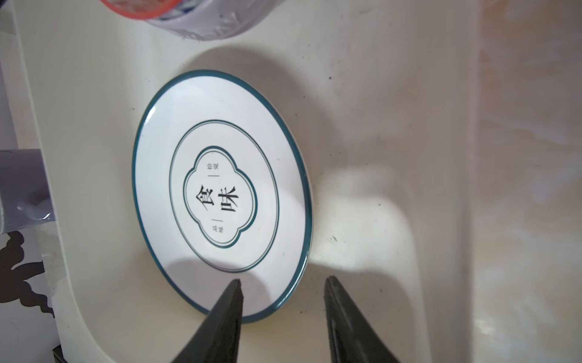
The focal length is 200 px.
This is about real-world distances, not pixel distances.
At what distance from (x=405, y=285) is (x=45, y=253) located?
2.256 feet

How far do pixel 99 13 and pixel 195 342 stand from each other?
0.259 meters

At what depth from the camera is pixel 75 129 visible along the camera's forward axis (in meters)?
0.175

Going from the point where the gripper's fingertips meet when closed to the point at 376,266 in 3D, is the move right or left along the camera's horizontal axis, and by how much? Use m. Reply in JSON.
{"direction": "right", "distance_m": 0.060}

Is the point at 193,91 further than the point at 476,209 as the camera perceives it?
Yes

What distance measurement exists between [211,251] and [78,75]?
0.596 ft

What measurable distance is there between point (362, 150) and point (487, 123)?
57mm

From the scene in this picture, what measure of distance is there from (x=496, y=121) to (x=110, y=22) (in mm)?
298

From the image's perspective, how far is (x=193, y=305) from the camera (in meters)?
0.179

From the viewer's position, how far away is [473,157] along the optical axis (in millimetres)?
101

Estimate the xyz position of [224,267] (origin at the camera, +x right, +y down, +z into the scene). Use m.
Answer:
(-0.051, 0.075, 0.174)

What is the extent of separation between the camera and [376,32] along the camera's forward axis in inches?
4.29

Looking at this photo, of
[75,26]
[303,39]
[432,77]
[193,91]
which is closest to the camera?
[432,77]

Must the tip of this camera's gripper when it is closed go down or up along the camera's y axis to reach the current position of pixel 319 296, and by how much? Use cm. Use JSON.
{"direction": "down", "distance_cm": 3.5}

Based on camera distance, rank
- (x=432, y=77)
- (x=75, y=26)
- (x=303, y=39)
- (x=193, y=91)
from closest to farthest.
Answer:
(x=432, y=77), (x=303, y=39), (x=193, y=91), (x=75, y=26)

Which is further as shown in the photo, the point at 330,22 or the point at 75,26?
the point at 75,26

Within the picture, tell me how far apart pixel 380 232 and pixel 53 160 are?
0.832 ft

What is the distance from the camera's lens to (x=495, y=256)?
0.104 metres

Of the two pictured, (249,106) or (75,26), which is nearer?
(249,106)

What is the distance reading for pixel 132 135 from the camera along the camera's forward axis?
21.3cm

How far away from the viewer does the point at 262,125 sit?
0.133 m

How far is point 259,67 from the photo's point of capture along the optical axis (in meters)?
0.143

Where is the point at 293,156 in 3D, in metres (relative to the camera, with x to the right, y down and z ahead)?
(0.006, -0.010, 0.126)

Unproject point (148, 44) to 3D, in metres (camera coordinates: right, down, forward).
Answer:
(-0.128, -0.114, 0.192)

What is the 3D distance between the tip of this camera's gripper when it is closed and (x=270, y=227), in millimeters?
55

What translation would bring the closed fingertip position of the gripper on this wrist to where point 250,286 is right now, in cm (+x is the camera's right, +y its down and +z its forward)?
(-2.6, 3.2, 6.5)

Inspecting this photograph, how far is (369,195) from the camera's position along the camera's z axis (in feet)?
0.409
